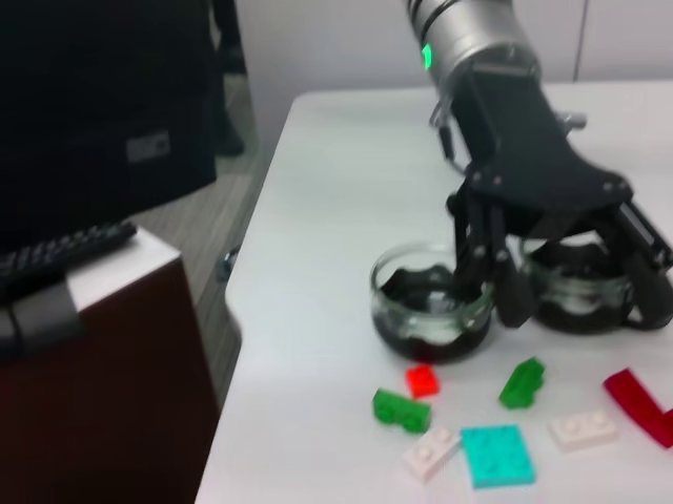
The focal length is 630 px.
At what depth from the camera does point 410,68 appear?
0.775m

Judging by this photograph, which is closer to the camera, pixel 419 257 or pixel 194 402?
pixel 419 257

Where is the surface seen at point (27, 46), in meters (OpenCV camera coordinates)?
(-0.296, -0.197, 0.604)

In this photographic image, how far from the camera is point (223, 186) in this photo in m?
1.913

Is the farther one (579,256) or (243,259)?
(243,259)

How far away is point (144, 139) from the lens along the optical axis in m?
0.720

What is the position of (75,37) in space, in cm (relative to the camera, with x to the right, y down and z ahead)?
(-26.1, -21.4, 62.7)

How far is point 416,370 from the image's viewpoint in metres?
0.382

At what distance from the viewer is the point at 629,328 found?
15.92 inches

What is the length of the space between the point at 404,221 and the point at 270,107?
37.5 cm

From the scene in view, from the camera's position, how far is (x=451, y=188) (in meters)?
0.552

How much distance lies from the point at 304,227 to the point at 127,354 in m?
0.410

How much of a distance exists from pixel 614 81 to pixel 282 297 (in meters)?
0.530

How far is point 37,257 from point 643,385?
0.675m

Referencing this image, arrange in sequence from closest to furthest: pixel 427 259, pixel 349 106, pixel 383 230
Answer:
1. pixel 427 259
2. pixel 383 230
3. pixel 349 106

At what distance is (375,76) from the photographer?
2.576ft

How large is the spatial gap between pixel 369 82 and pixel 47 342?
1.595 feet

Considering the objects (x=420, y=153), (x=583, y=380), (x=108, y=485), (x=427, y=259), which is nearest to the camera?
(x=583, y=380)

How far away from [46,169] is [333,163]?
0.307 meters

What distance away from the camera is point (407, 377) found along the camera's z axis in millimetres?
381

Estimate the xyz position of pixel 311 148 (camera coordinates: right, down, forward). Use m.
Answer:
(-0.031, -0.107, 0.631)

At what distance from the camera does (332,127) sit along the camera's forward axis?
668 millimetres

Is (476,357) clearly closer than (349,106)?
Yes
